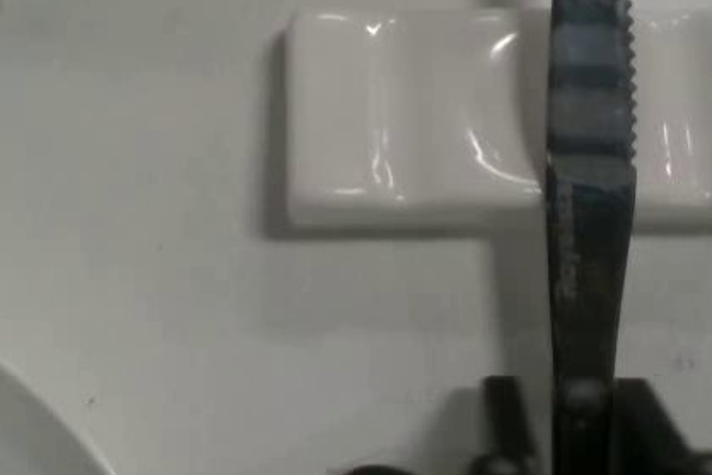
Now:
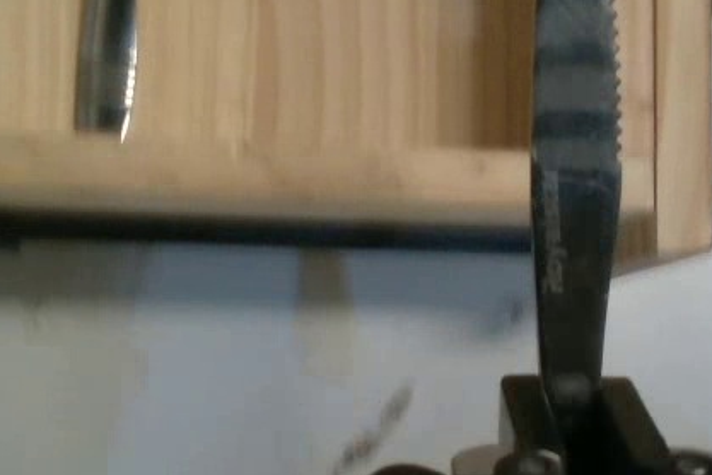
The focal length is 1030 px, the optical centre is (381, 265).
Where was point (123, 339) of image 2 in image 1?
out of view
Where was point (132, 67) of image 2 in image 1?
out of view
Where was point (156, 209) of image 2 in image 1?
out of view
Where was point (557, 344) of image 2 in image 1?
moved
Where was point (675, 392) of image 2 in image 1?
out of view
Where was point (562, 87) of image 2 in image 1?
moved
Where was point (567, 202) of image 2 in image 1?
moved
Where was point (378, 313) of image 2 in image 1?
out of view
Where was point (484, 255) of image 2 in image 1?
out of view
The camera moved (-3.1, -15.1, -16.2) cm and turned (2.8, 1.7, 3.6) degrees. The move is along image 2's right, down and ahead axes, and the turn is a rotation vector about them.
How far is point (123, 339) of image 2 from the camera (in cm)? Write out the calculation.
Same point in image 1: out of view, so can't triangulate
Depth: about 37.0 cm
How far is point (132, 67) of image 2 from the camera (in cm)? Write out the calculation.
Same point in image 1: out of view, so can't triangulate
Depth: about 37.2 cm
